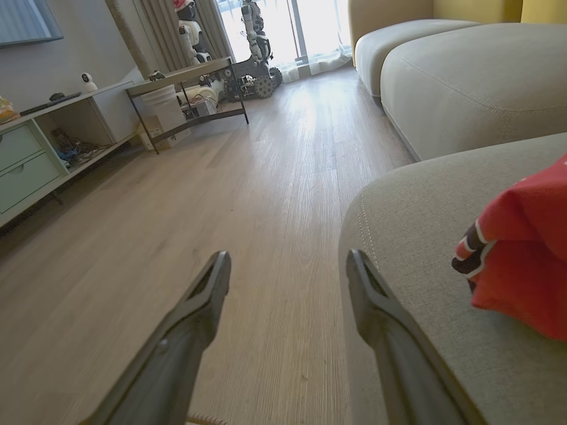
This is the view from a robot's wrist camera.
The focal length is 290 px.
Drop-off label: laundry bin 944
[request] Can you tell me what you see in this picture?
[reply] I see a living room with a light wood floor, a pale sofa with a piece of red fabric on it to the right, a low cabinet and a small table to the left, and robotic equipment near a bright window at the back.
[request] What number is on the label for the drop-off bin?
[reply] Bin 944.
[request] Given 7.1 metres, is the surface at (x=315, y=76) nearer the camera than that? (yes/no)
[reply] yes
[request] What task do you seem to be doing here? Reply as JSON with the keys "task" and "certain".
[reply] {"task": "possibly picking up the red cloth from the sofa", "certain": false}
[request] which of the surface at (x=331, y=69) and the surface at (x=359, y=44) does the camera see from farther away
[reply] the surface at (x=331, y=69)
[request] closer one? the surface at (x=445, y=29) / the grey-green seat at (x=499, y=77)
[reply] the grey-green seat at (x=499, y=77)
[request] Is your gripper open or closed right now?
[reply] My gripper is open.
